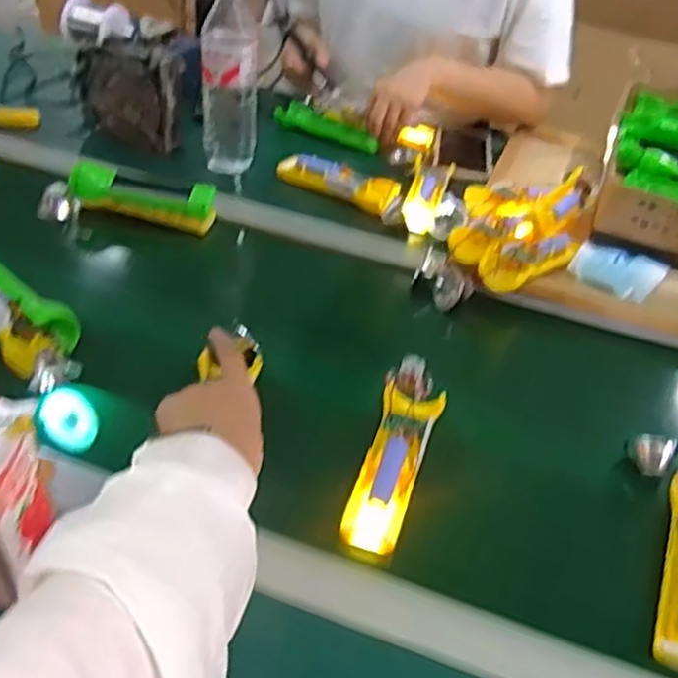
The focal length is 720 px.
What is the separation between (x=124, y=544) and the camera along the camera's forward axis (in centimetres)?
30.3

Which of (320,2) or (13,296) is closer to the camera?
(13,296)

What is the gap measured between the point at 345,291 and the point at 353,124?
0.370 metres

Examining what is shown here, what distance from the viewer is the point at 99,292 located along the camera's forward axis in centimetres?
105.5

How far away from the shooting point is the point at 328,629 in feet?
1.531

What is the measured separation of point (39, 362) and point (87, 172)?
32.1 centimetres

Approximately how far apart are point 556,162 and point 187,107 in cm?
52.8

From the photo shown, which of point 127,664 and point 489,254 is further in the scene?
point 489,254

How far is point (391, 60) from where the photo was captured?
3.541 feet

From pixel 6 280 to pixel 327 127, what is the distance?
561 mm

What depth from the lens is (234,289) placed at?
1.096 m

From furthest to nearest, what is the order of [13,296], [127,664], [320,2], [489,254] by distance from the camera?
[320,2] > [489,254] > [13,296] > [127,664]

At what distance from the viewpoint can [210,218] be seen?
0.847 meters

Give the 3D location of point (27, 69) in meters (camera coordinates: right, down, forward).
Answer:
(-0.477, -0.409, 1.135)

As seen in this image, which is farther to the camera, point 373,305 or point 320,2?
point 373,305

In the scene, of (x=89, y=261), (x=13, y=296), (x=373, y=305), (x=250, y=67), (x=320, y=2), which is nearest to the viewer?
(x=13, y=296)

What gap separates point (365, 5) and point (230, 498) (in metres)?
0.893

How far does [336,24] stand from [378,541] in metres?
0.847

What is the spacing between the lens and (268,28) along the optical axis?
118.8 cm

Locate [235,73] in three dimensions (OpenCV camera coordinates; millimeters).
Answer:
(-123, -314, 883)

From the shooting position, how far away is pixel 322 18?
1144 millimetres

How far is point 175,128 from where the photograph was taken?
0.996 meters

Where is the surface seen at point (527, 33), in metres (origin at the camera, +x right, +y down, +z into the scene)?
(0.267, -0.431, 1.057)
